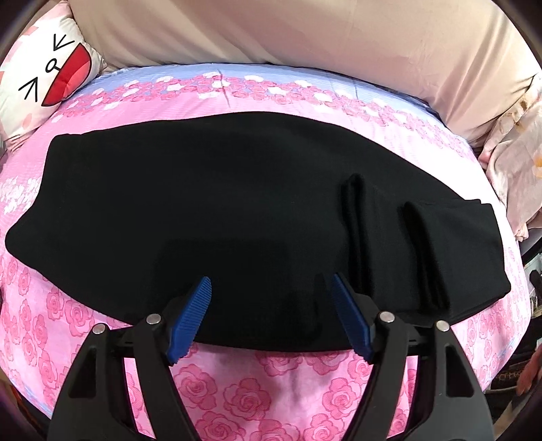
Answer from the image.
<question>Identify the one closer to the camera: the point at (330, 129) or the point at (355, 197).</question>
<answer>The point at (355, 197).</answer>
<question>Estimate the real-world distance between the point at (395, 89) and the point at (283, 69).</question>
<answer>31 centimeters.</answer>
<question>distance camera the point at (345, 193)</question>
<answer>17 centimeters.</answer>
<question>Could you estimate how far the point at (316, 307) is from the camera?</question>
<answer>13 centimeters.</answer>
